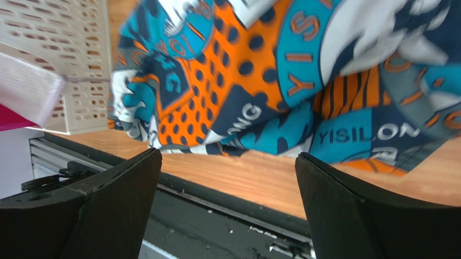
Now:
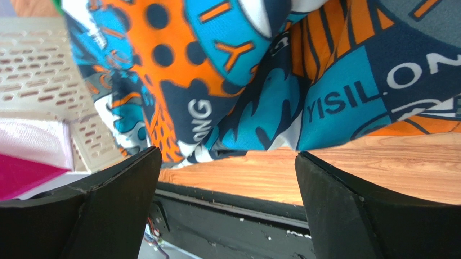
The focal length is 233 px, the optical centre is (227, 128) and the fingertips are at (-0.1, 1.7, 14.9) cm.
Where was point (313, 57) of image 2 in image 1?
[330, 104]
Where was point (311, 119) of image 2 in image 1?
[322, 142]
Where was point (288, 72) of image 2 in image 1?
[311, 107]
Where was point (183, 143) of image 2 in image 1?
[213, 133]
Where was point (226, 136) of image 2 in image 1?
[246, 137]
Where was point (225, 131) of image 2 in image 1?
[244, 133]
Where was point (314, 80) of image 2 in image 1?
[327, 118]
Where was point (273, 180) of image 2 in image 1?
[253, 183]
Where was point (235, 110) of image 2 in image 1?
[265, 121]
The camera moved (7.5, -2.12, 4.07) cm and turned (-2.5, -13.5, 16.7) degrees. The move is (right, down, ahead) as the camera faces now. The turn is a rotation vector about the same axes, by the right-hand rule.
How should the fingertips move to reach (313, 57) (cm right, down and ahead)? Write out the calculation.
In image 1: (330, 104)
Lens distortion: small
With the camera's turn undone = (330, 104) rotated by (2.5, 13.5, -16.7) degrees = (390, 48)
Disparity in x = 390 - 313 = 77 px
Pixels from centre = 390 - 227 = 163 px
Depth = (focal length × move right - pixels from centre × move ahead) / disparity = (233 × 7.5 - 163 × 4.07) / 77 = (1747.5 - 663.41) / 77 = 1084.09 / 77 = 14.1 cm
Right of the camera = (x - centre x) × depth / focal length = (313 - 227) × 14.1 / 233 = 5.2 cm
Down from the camera = (y - centre y) × depth / focal length = (57 - 128) × 14.1 / 233 = -4.3 cm
Offset = (right, down, depth) - fingertips = (5.2, -4.3, 14.1) - (-0.1, 1.7, 14.9) = (5.3, -6.0, -0.8) cm
Between the fingers? no
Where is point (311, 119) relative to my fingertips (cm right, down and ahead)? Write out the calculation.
In image 1: (322, 142)
Lens distortion: small
With the camera's turn undone = (322, 142) rotated by (2.5, 13.5, -16.7) degrees = (392, 93)
Disparity in x = 392 - 311 = 81 px
Pixels from centre = 392 - 227 = 165 px
Depth = (focal length × move right - pixels from centre × move ahead) / disparity = (233 × 7.5 - 165 × 4.07) / 81 = (1747.5 - 671.55) / 81 = 1075.95 / 81 = 13.3 cm
Right of the camera = (x - centre x) × depth / focal length = (311 - 227) × 13.3 / 233 = 4.8 cm
Down from the camera = (y - centre y) × depth / focal length = (119 - 128) × 13.3 / 233 = -0.5 cm
Offset = (right, down, depth) - fingertips = (4.8, -0.5, 13.3) - (-0.1, 1.7, 14.9) = (4.9, -2.2, -1.6) cm
Between the fingers? no
